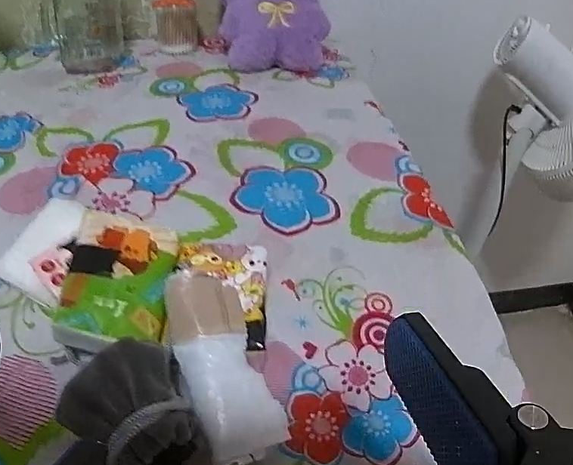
Input: Depth of the floral table at 270,135 minus depth of the white folded cloth at 42,239?
Output: About 16.9 cm
Input: Depth of the white floor fan at 572,112 minus depth of the small patterned pack at 239,270?
Output: About 32.3 cm
Input: the grey pouch at 131,403 vs the green packet at 118,288, which is further away
Output: The green packet
Input: In terms of depth, which comes first from the camera: the small orange-lidded jar at 175,20 or pixel 362,443?
Output: Pixel 362,443
Input: Assess if pixel 238,320 is at a larger distance from the camera than pixel 68,71. Return a boolean.
Output: False
